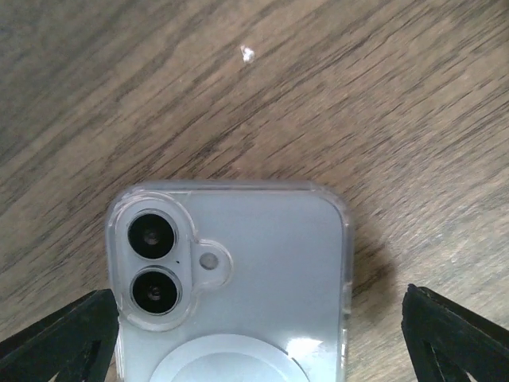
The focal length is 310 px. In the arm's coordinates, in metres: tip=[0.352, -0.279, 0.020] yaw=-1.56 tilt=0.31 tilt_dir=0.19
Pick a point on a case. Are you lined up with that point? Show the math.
Case: at (262, 314)
Going straight down, the gripper lands at: (260, 302)
Offset right in the picture ≈ 0.001 m
Offset up in the picture ≈ -0.004 m
Picture right, in the arm's axes = (cos(yaw), sin(yaw)) = (cos(-1.56), sin(-1.56)) = (0.011, -1.000)
Picture up, in the arm's axes = (-sin(yaw), cos(yaw)) = (1.000, 0.011)
Move = offset right × picture right + offset up × picture up = 0.001 × (0.011, -1.000) + (-0.004) × (1.000, 0.011) = (-0.004, -0.001) m
Target = tip + move = (0.352, -0.279) + (-0.004, -0.001) = (0.348, -0.280) m
Distance to move = √((-0.004)² + (-0.001)²) = 0.004 m
Lined up (within 0.02 m)? 0.004 < 0.02, so yes
